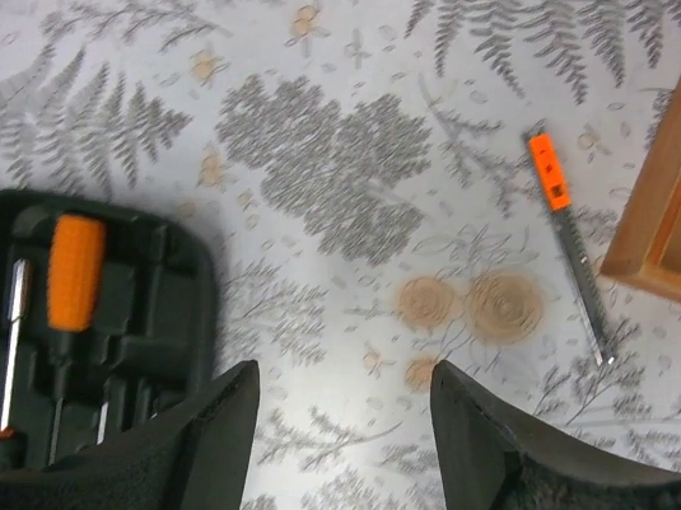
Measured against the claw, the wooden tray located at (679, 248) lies right.
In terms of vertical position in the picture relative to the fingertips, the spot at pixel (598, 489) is further down.
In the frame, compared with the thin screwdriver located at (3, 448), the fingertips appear higher.
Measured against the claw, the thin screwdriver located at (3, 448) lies left.
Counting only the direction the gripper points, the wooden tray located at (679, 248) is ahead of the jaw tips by 9.6 centimeters.
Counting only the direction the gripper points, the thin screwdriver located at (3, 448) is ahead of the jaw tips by 3.9 centimeters.
